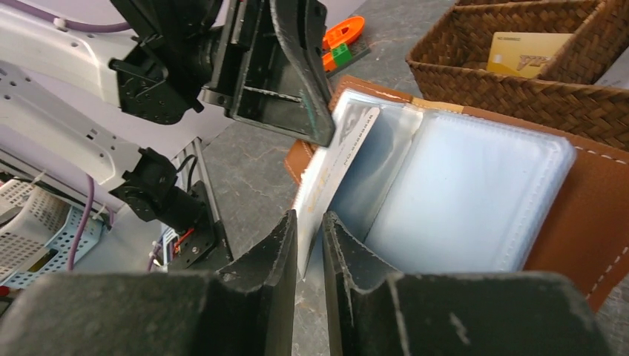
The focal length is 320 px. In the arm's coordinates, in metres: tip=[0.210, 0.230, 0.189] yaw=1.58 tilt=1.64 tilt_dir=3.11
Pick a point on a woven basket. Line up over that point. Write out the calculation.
Woven basket: at (584, 110)
Spot straight below the gripper: (310, 216)
Gap right in the picture ≈ 0.164 m
Gap up in the picture ≈ 0.108 m
Picture right, in the arm's axes = (cos(yaw), sin(yaw)) = (cos(1.58), sin(1.58)) = (-0.009, 1.000)
Picture up, in the arm's axes = (-sin(yaw), cos(yaw)) = (-1.000, -0.009)
Move = gap right × picture right + gap up × picture up = 0.164 × (-0.009, 1.000) + 0.108 × (-1.000, -0.009) = (-0.109, 0.163) m
New position = tip + move = (0.210, 0.230) + (-0.109, 0.163) = (0.101, 0.393) m
Distance to move = √((-0.109)² + 0.163²) = 0.196 m
Lined up before the move (within 0.02 m)? 0.196 ≥ 0.02, so no
